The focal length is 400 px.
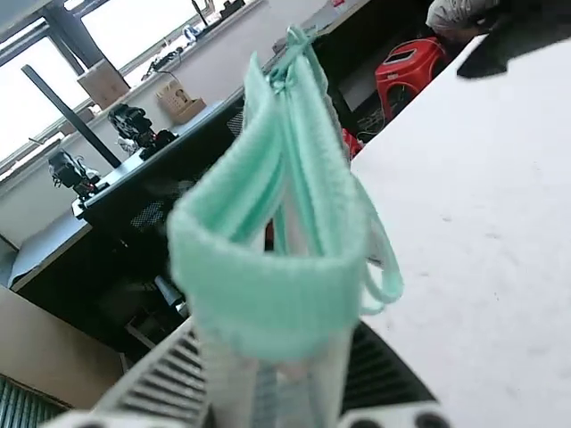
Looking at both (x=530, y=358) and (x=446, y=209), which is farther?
(x=446, y=209)

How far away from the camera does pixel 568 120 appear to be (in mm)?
408

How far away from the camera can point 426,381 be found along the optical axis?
0.317 m

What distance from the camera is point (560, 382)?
0.841ft

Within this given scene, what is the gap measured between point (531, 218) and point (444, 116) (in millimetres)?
260

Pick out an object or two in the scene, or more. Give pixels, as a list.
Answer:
- pouch (285, 205)

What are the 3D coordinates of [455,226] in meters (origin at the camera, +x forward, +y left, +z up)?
(0.409, -0.172, -0.007)

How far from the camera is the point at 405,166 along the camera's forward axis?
546mm

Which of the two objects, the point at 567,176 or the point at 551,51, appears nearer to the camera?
the point at 567,176

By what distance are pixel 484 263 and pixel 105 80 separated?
7.947 ft

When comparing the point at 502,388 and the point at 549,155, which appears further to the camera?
the point at 549,155

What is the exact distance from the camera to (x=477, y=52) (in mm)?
651

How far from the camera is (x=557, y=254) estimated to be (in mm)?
319

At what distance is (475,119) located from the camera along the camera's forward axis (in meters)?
0.518

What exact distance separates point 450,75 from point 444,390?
52.6 centimetres

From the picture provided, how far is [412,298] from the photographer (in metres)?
0.381

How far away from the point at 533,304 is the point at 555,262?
4.0 cm

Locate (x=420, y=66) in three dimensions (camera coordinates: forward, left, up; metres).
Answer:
(1.862, -0.624, 0.705)
